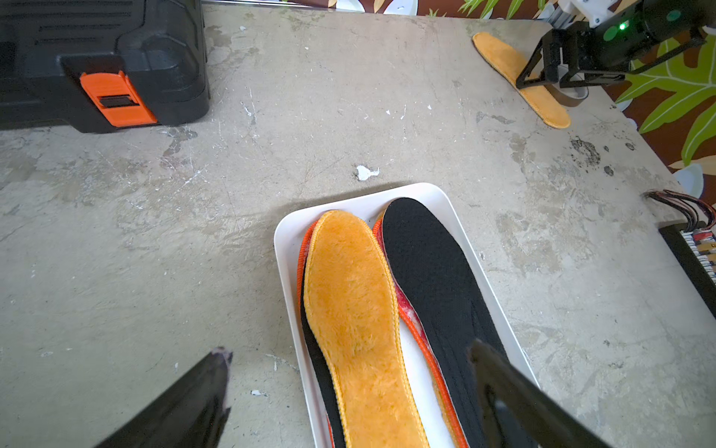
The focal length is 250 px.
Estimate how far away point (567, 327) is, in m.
0.28
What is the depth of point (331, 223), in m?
0.24
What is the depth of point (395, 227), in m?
0.26
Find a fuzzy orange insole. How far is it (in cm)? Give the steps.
Pixel: (349, 290)
Opposite edges: (318, 342), (398, 325)
Apparent span = √((398 − 318)² + (342 − 325)²) = 82 px
Real span ≈ 6.8 cm
Distance = focal length × real span ÷ apparent span = 250 × 6.8 ÷ 82 = 20.7 cm
